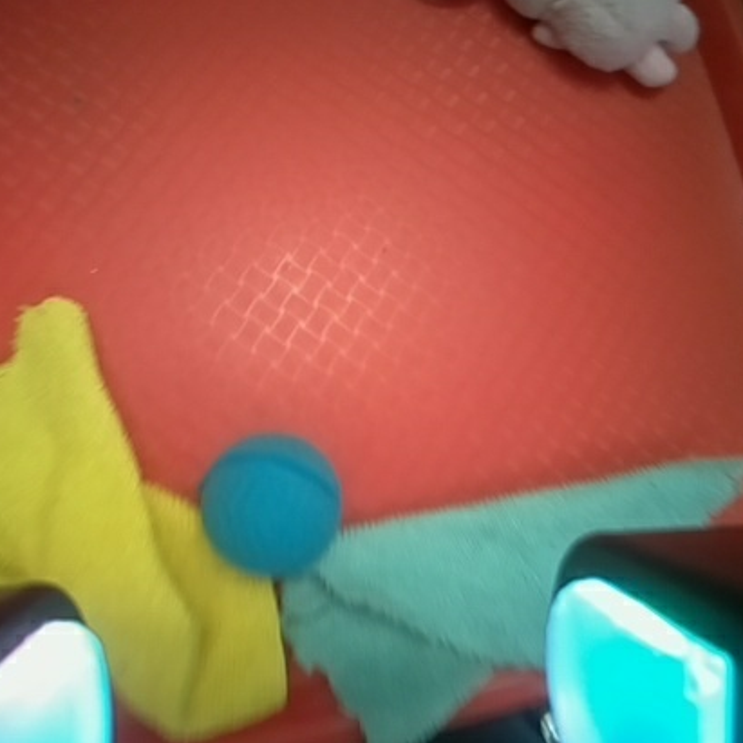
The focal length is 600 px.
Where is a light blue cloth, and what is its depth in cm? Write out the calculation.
Pixel: (508, 564)
Endpoints: (323, 674), (664, 464)
Size in pixels = sqrt((664 - 323)^2 + (674 - 464)^2) = 400 px
Actual size: about 13.9 cm
Distance from the camera = focal length * actual size / size in pixels = 600 * 13.9 / 400 = 20.9 cm
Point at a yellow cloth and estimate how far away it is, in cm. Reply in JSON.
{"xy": [73, 485], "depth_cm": 18.0}
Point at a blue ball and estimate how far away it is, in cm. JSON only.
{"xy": [272, 503], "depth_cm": 17.1}
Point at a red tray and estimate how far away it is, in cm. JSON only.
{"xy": [382, 214], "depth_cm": 21.5}
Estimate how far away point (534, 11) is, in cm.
22.0
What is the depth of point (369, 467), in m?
0.205
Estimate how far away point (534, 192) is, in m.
0.222
